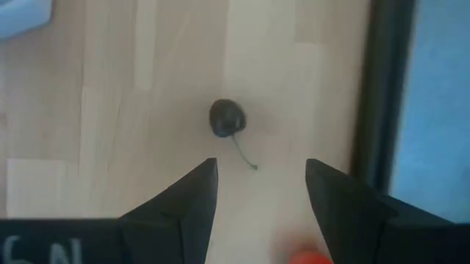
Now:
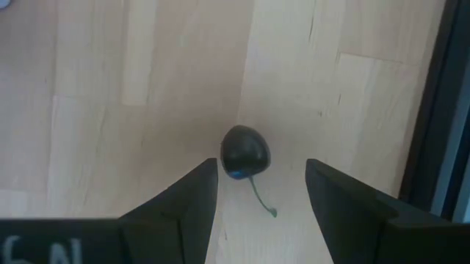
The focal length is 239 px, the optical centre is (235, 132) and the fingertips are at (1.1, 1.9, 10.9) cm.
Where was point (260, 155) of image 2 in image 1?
[239, 118]
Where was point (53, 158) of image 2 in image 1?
[82, 136]
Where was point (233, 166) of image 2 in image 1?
[219, 128]
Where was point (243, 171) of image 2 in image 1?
[227, 131]
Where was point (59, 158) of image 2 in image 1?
[87, 136]
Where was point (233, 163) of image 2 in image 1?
[219, 126]
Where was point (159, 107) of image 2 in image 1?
[161, 90]
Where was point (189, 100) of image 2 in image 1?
[183, 83]
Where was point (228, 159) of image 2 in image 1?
[214, 123]
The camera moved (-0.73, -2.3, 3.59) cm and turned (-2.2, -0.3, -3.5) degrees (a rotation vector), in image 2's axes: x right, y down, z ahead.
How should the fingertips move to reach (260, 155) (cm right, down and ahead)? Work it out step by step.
In image 1: (239, 118)
Lens distortion: small
Without the rotation = (239, 118) rotated by (2.2, 0.3, 3.5) degrees = (241, 109)
Parallax in y = 109 - 155 = -46 px
Pixels from centre = 109 - 132 = -23 px
Depth = (focal length * move down - pixels from centre * move ahead) / parallax = (239 * (-2.3) - (-23) * 3.59) / (-46) = (-549.7 - (-82.57)) / (-46) = -467.13 / (-46) = 10.2 cm
Right of the camera = (x - centre x) * depth / focal length = (260 - 235) * 10.2 / 239 = 1.1 cm
Down from the camera = (y - centre y) * depth / focal length = (155 - 132) * 10.2 / 239 = 1.0 cm
From the fingertips = (right, down, depth) - fingertips = (1.1, 1.0, 10.2) - (1.1, 1.9, 10.9) = (0.0, -0.9, -0.7) cm
Is that point where the fingertips would close? maybe
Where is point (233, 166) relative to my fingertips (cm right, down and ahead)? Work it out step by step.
In image 1: (219, 128)
Lens distortion: small
Without the rotation = (219, 128) rotated by (2.2, 0.3, 3.5) degrees = (221, 118)
Parallax in y = 118 - 166 = -48 px
Pixels from centre = 118 - 132 = -14 px
Depth = (focal length * move down - pixels from centre * move ahead) / parallax = (239 * (-2.3) - (-14) * 3.59) / (-48) = (-549.7 - (-50.26)) / (-48) = -499.44 / (-48) = 10.4 cm
Right of the camera = (x - centre x) * depth / focal length = (233 - 235) * 10.4 / 239 = -0.1 cm
Down from the camera = (y - centre y) * depth / focal length = (166 - 132) * 10.4 / 239 = 1.5 cm
From the fingertips = (right, down, depth) - fingertips = (-0.1, 1.5, 10.4) - (1.1, 1.9, 10.9) = (-1.2, -0.4, -0.5) cm
Is that point where the fingertips would close? yes
